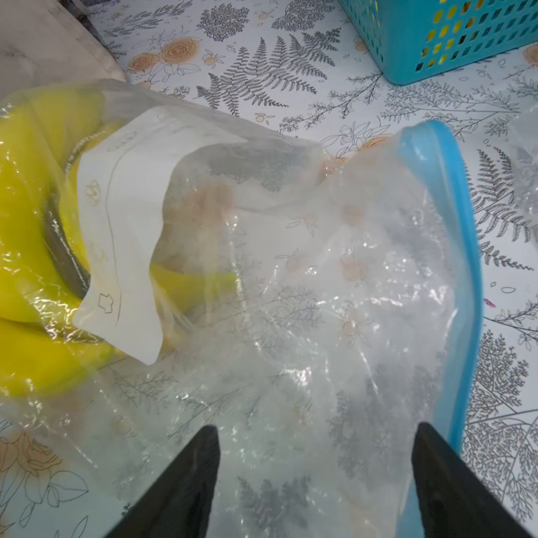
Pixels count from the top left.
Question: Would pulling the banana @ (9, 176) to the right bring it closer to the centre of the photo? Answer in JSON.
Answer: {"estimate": "yes"}

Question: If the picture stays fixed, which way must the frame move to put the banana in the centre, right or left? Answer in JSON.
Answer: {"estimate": "left"}

